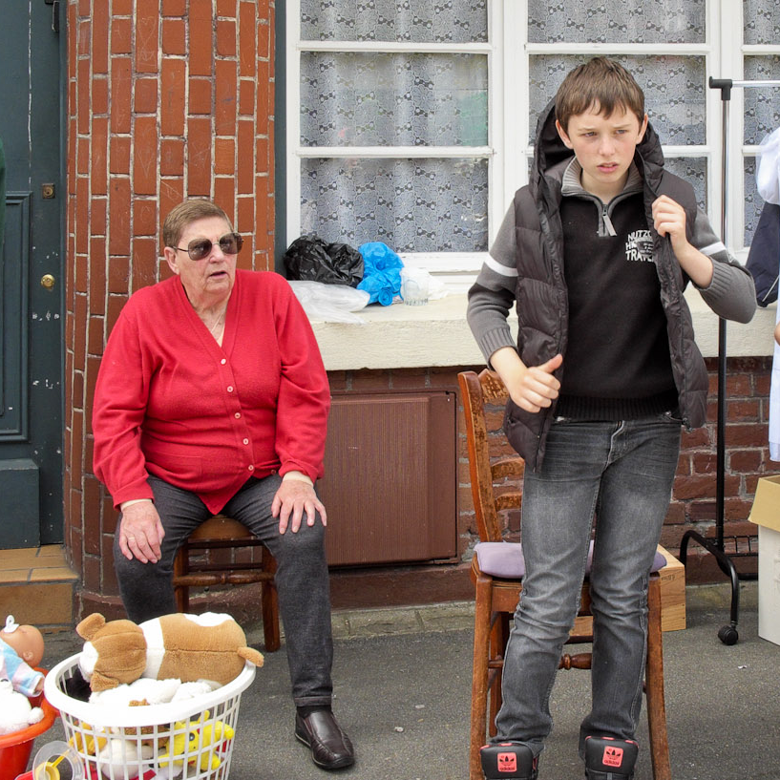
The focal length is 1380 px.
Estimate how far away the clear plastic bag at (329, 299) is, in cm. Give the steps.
Opposite edges: (292, 290), (369, 297)
True span: about 26.6 cm
Apparent span = sqrt((369 - 292)^2 + (297 - 290)^2) = 77 px
Depth = focal length * true span / apparent span = 1380 * 26.6 / 77 = 476.7 cm
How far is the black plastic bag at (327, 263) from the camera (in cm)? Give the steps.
Opposite edges: (282, 257), (363, 265)
True span: about 28.6 cm
Apparent span = sqrt((363 - 282)^2 + (265 - 257)^2) = 81 px
Depth = focal length * true span / apparent span = 1380 * 28.6 / 81 = 487.3 cm
